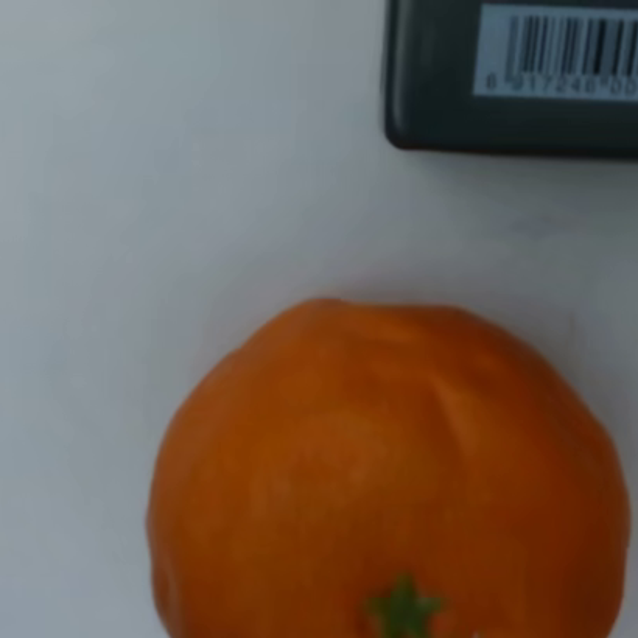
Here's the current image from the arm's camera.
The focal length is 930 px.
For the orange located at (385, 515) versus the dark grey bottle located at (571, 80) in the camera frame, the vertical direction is down.
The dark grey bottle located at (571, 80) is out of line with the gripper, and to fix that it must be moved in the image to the left.
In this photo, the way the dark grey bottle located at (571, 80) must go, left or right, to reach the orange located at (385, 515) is left.
